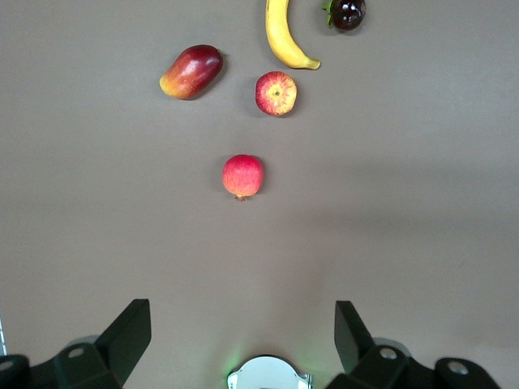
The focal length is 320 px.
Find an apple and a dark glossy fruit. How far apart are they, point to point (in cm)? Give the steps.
Apple: at (276, 89), depth ~ 52.3 cm
Dark glossy fruit: at (346, 12), depth ~ 50.0 cm
Offset across the image ~ 16.1 cm
Depth offset = 52.3 - 50.0 = 2.3 cm
Distance = sqrt(offset across the image**2 + depth offset**2) = sqrt(16.1**2 + 2.3**2) = 16.3 cm
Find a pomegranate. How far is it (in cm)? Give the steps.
Position in the image: (242, 174)
Edges: (222, 177), (262, 177)
Apparent span = 262 - 222 = 40 px
True span ~ 7.2 cm
Depth = focal length * true span / apparent span = 320 * 7.2 / 40 = 57.6 cm
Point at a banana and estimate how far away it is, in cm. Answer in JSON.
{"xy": [285, 49], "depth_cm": 53.3}
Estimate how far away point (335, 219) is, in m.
0.636
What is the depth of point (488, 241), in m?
0.625
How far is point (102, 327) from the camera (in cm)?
73.9
